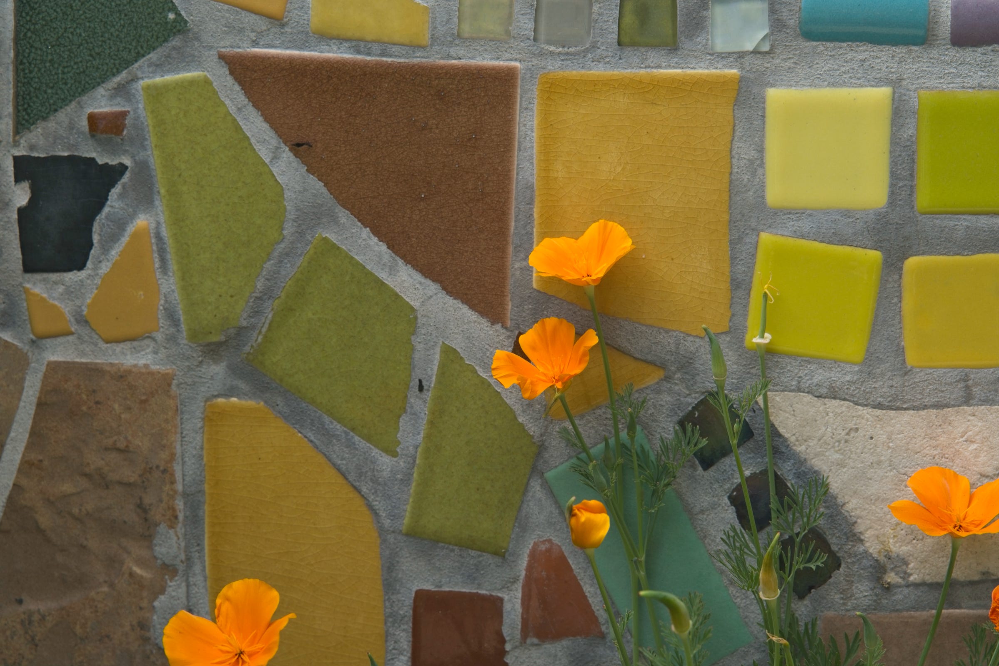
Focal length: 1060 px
Q: Length of the sage green tile seen at column 210, row 201 (longest side)? In mm, please. Leave out the unit.
A: 104
Q: Please tell me the depth of the broken tile shard seen at column 405, row 156 as seen from the camera. In mm, please. Leave out the unit.
A: 434
Q: How much is the width of the sage green tile seen at column 210, row 201? In mm, please. Leave out the unit.
A: 49
Q: Check whether the width of the mustard yellow tile seen at column 642, row 187 is under 42 mm.
A: Nope
Q: Let's figure out how wide the yellow curved tile piece seen at column 128, row 293 is. In mm, please. Leave out the unit.
A: 25
